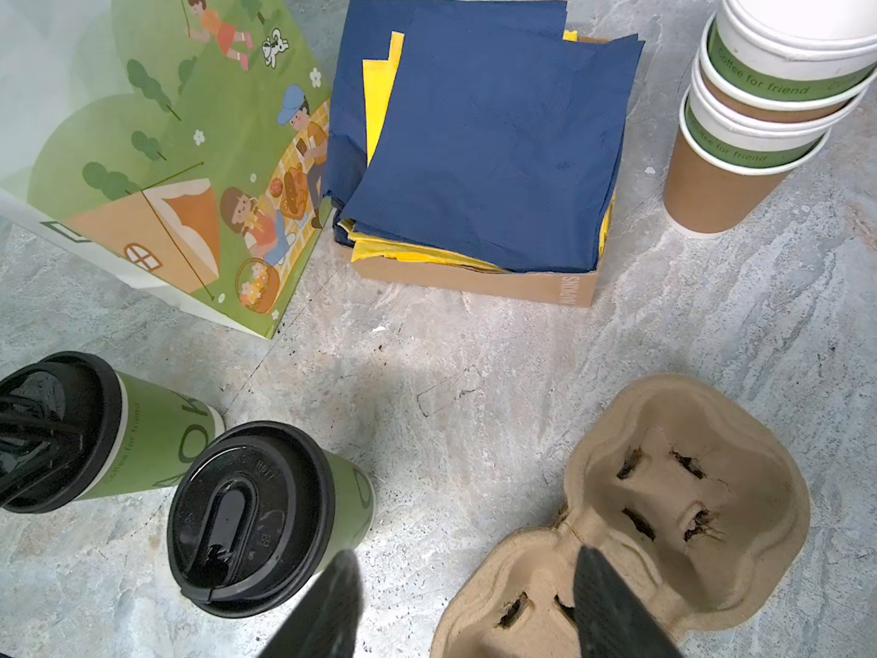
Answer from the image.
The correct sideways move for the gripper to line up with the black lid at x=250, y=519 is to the left.
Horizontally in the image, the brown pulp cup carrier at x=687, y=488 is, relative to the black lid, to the right.
